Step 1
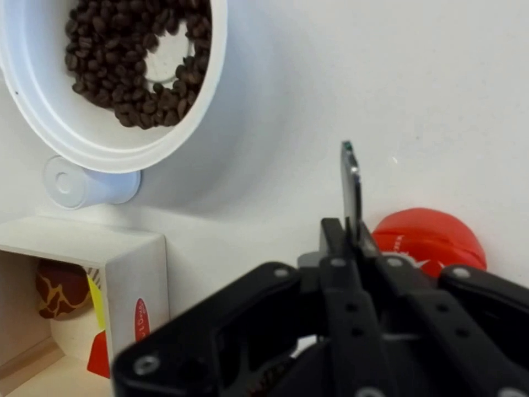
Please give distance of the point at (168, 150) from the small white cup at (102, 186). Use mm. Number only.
77
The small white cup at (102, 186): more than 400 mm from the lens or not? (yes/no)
no
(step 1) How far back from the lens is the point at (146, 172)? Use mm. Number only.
294
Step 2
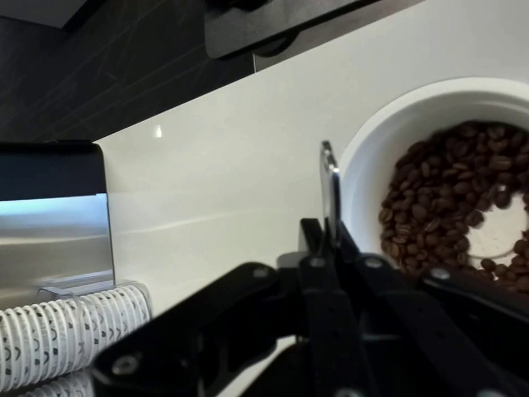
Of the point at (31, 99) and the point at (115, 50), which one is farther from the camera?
point at (31, 99)
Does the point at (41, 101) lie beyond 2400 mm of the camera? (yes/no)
yes
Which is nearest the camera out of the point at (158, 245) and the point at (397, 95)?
point at (397, 95)
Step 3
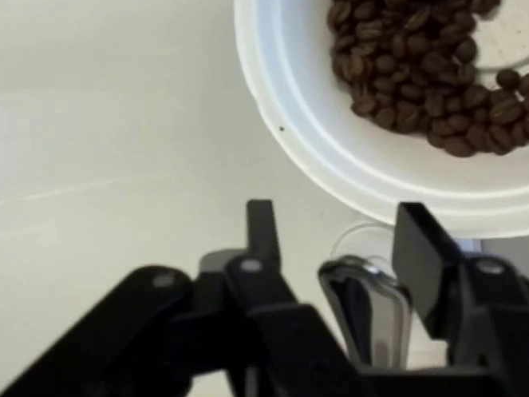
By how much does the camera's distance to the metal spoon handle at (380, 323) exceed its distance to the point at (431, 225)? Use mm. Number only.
50
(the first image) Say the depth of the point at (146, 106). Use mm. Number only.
265
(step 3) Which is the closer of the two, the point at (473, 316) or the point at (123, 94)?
point at (473, 316)
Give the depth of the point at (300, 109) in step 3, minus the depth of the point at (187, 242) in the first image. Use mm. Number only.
-85
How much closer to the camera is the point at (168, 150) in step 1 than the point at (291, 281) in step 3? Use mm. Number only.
62
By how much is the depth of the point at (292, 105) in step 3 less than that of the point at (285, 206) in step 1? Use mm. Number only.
50
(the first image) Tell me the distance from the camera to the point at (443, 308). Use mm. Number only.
97
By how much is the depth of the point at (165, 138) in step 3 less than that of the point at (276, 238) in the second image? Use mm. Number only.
67
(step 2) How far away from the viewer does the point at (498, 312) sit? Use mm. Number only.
106
